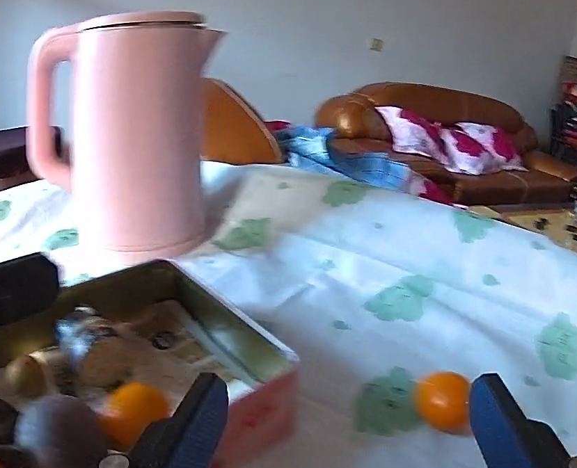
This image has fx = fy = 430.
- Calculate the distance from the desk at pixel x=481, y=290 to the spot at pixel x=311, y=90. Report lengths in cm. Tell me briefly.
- Close to 255.3 centimeters.
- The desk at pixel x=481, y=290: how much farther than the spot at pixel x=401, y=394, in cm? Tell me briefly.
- That's about 9.3 centimeters.
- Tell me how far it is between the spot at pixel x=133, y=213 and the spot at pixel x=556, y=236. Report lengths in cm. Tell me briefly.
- Roughly 158.8 centimeters in a straight line.
